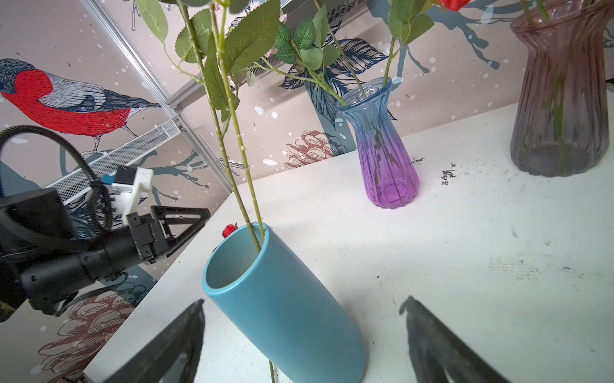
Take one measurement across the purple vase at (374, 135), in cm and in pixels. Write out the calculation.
Physical size ≈ 21.8 cm
Edge pixels: (363, 95), (395, 207)
Size in pixels = √((395 − 363)² + (207 − 95)²) = 116 px
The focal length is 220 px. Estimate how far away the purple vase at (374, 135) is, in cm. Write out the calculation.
Distance = focal length × physical size ÷ size in pixels = 220 × 21.8 ÷ 116 = 41.3 cm
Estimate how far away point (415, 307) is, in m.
0.09
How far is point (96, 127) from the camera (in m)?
0.69
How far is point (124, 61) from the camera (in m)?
0.78
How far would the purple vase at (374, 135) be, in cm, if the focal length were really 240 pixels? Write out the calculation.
Distance = focal length × physical size ÷ size in pixels = 240 × 21.8 ÷ 116 = 45.1 cm
